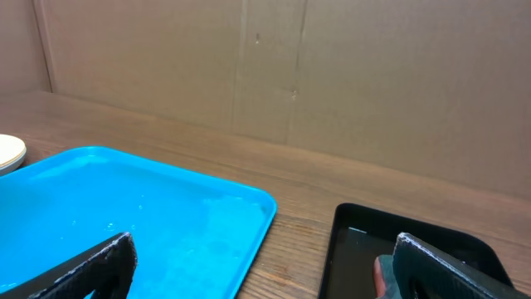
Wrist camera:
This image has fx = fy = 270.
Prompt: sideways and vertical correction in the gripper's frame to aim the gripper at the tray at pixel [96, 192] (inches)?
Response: 10.3 inches left / 6.5 inches down

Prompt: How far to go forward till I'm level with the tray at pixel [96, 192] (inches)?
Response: 10.9 inches

